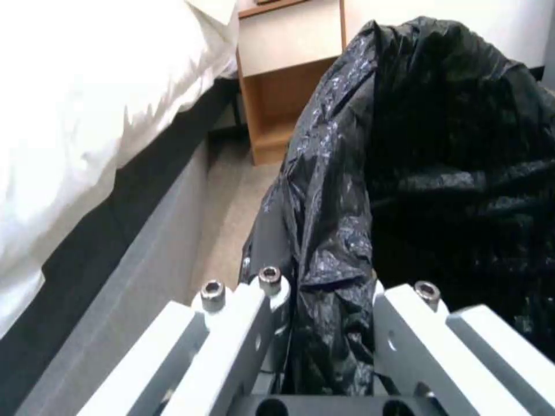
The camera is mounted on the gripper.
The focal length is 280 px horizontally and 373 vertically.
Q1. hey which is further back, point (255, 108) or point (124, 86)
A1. Point (255, 108) is more distant.

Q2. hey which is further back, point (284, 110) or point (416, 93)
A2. Point (284, 110) is more distant.

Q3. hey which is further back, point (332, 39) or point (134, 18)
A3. Point (332, 39) is more distant.

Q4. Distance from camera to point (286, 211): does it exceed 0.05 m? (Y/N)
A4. Y

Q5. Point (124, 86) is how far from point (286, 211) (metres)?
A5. It's about 0.419 m.

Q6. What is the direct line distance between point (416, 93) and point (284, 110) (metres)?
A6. 1.201 m

